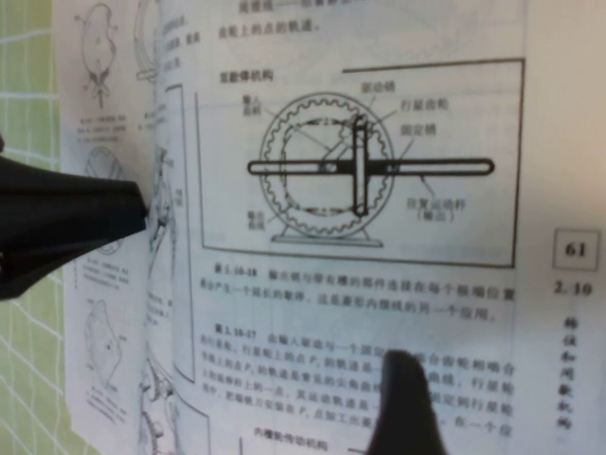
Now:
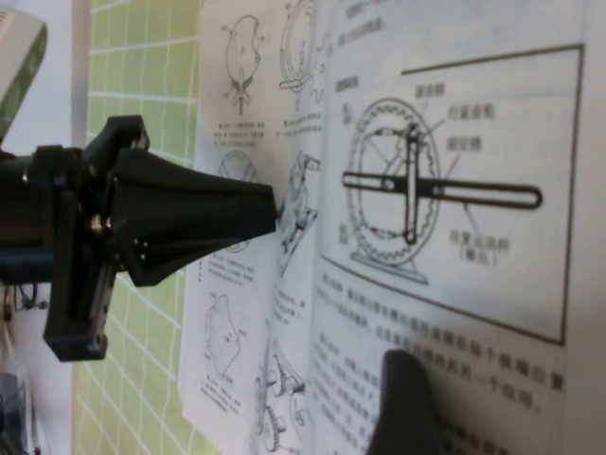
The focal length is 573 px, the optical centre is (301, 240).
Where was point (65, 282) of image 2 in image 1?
out of view
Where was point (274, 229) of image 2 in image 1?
[144, 227]
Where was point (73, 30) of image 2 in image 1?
out of view
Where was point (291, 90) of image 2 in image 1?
[148, 81]
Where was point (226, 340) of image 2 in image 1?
[107, 348]
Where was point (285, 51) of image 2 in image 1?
[138, 40]
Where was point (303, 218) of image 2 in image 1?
[164, 214]
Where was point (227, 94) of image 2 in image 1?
[86, 87]
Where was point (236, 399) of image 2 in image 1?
[122, 408]
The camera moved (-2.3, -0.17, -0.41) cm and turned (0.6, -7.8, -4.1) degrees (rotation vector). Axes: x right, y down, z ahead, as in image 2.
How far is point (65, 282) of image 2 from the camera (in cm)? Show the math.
Match in image 1: out of view, so can't triangulate
Estimated depth: about 24.6 cm
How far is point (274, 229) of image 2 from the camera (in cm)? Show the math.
Match in image 1: (144, 227)
Lens distortion: small
With the camera's turn undone = (144, 227) rotated by (-0.6, 7.8, 4.1) degrees = (226, 225)
Parallax in x = 226 - 274 = -48 px
Pixels from centre = 226 - 301 = -75 px
Depth = (focal length * move right - pixels from centre * move ahead) / parallax = (573 * (-2.3) - (-75) * (-0.41)) / (-48) = (-1317.9 - 30.75) / (-48) = -1348.65 / (-48) = 28.1 cm
